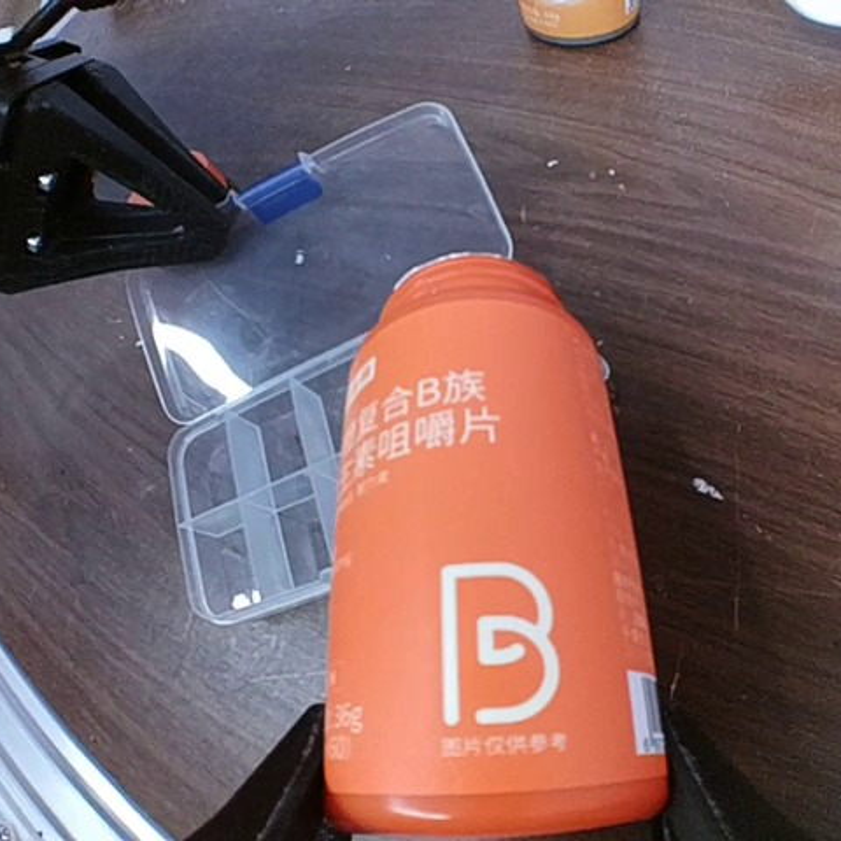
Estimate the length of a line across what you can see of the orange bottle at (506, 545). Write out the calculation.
Physical size ≈ 4.6 cm
Opposite edges: (337, 545), (633, 545)
Apparent size = 633 - 337 = 296 px
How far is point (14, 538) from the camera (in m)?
0.209
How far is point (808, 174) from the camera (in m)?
0.172
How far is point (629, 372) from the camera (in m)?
0.166
